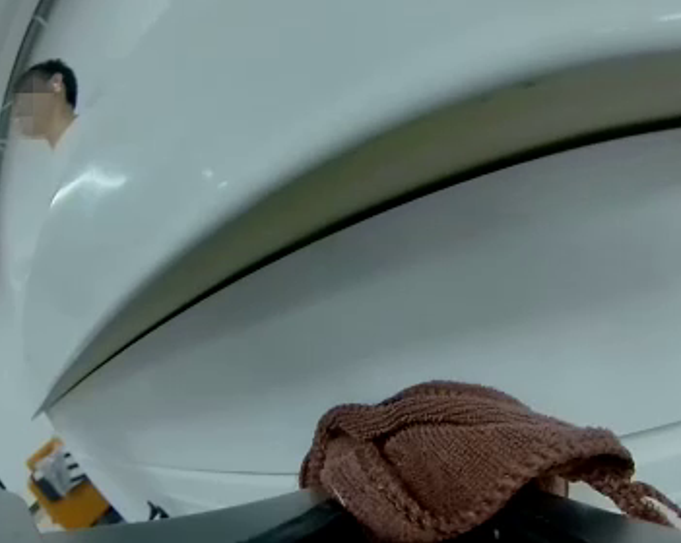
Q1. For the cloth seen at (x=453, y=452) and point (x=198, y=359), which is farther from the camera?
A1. point (x=198, y=359)

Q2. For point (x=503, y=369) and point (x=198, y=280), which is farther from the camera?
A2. point (x=198, y=280)

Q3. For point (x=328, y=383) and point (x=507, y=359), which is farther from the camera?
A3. point (x=328, y=383)

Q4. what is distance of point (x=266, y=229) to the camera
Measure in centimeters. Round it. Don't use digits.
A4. seven centimetres

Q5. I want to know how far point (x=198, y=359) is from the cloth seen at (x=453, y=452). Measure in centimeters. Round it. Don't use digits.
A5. eleven centimetres

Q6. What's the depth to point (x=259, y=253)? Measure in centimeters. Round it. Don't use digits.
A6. eight centimetres

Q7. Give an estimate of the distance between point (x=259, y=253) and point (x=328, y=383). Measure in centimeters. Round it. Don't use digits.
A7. five centimetres

